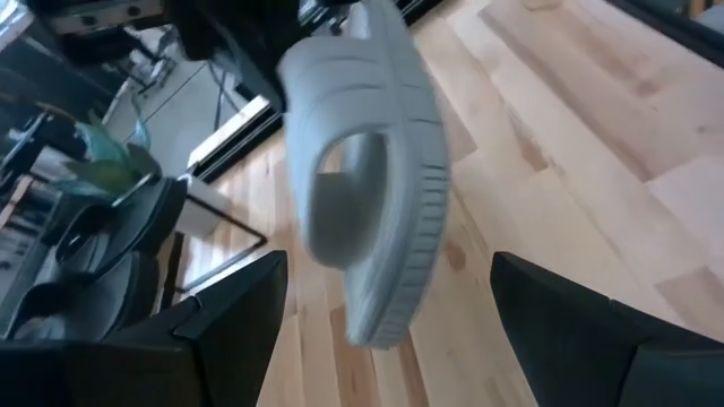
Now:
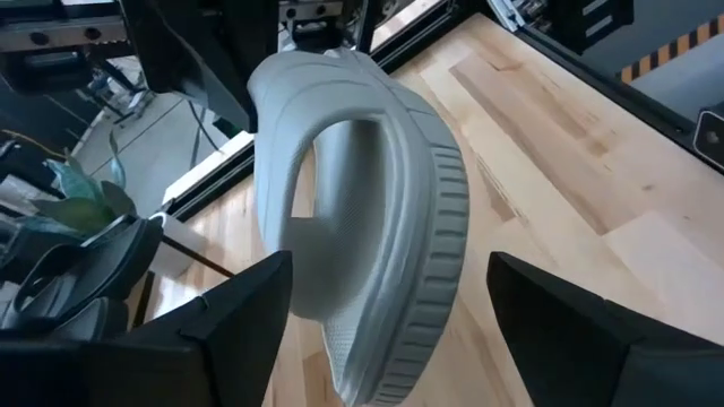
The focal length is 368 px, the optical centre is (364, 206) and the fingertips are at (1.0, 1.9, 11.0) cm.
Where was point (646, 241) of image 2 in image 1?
[697, 187]
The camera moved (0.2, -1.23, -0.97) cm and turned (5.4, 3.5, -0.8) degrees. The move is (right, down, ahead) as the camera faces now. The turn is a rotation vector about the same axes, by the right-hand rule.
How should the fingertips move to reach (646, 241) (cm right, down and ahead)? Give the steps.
In image 1: (697, 187)
Lens distortion: small
Without the rotation = (697, 187) rotated by (-5.4, -3.5, 0.8) degrees = (658, 226)
Parallax in y = 226 − 241 = -15 px
Pixels from centre = 226 − 206 = 20 px
Depth = (focal length × move down − pixels from centre × move ahead) ÷ parallax = (368 × (-1.23) − 20 × (-0.97)) ÷ (-15) = (-452.64 − (-19.4)) ÷ (-15) = -433.24 ÷ (-15) = 28.9 cm
Right of the camera ≈ 22.5 cm
Down from the camera ≈ 2.7 cm
From the fingertips = (right, down, depth) − fingertips = (22.5, 2.7, 28.9) − (1.0, 1.9, 11.0) = (21.5, 0.8, 17.9) cm
Between the fingers? no
